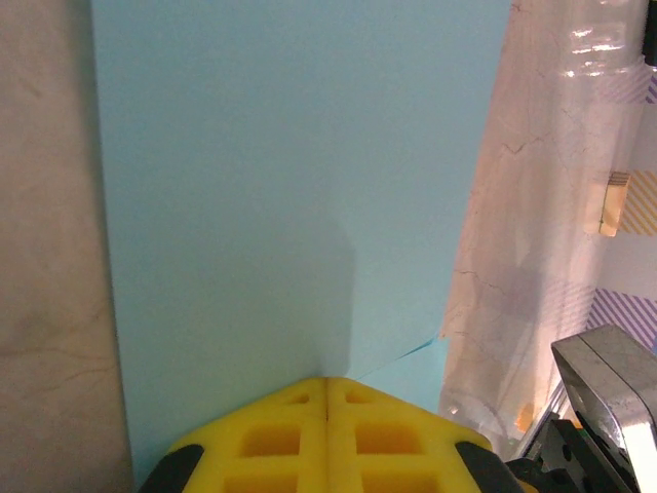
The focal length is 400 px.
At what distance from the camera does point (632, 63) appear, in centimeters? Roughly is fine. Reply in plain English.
The image puts point (632, 63) at a depth of 35 cm.
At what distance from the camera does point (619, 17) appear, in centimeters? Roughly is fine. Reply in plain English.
The image puts point (619, 17) at a depth of 26 cm.
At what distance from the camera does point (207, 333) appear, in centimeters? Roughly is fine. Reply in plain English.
The image puts point (207, 333) at a depth of 7 cm.
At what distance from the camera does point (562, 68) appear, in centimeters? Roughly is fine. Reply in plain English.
The image puts point (562, 68) at a depth of 19 cm.
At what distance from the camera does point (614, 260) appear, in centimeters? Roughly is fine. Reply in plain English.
The image puts point (614, 260) at a depth of 58 cm.
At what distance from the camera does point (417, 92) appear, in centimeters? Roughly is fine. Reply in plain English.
The image puts point (417, 92) at a depth of 10 cm.
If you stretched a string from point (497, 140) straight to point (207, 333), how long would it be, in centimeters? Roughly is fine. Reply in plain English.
Between point (497, 140) and point (207, 333), the distance is 13 cm.
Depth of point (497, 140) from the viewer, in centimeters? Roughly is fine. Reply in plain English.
From the viewpoint of this photo, point (497, 140) is 15 cm away.
